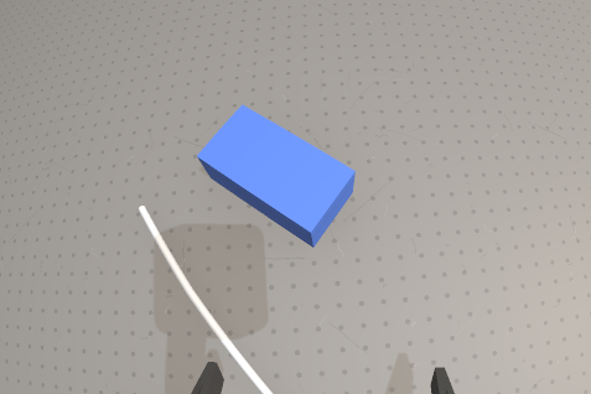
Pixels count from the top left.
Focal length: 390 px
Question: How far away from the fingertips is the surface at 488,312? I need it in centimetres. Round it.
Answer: 7 cm

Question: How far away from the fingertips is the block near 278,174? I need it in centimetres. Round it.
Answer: 7 cm

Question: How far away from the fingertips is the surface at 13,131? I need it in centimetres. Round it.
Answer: 21 cm

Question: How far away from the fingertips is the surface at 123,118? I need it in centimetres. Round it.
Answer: 15 cm

